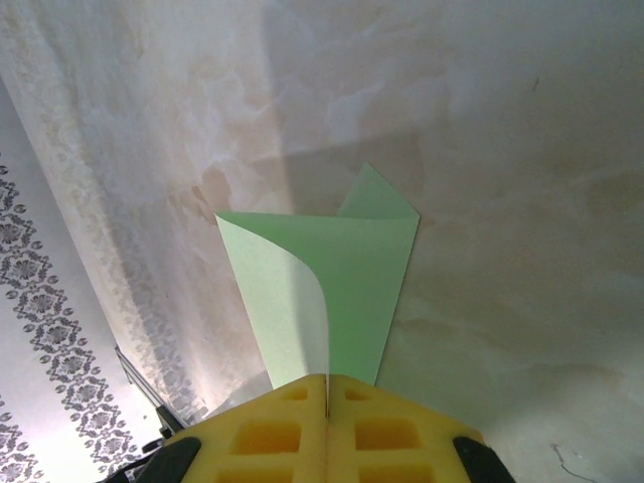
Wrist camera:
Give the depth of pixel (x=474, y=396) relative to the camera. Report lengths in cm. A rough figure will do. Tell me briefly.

In this image, the depth of pixel (x=474, y=396) is roughly 11 cm.

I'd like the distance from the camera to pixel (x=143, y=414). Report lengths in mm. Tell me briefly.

Seen from the camera, pixel (x=143, y=414) lies at a depth of 746 mm.

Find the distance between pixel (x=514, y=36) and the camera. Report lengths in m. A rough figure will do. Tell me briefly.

The depth of pixel (x=514, y=36) is 0.07 m.

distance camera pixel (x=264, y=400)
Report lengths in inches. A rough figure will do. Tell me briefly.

Pixel (x=264, y=400) is at a depth of 3 in.

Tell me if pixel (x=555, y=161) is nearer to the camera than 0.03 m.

No

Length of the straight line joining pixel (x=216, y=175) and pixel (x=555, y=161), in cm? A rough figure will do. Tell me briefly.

The distance from pixel (x=216, y=175) to pixel (x=555, y=161) is 13 cm.

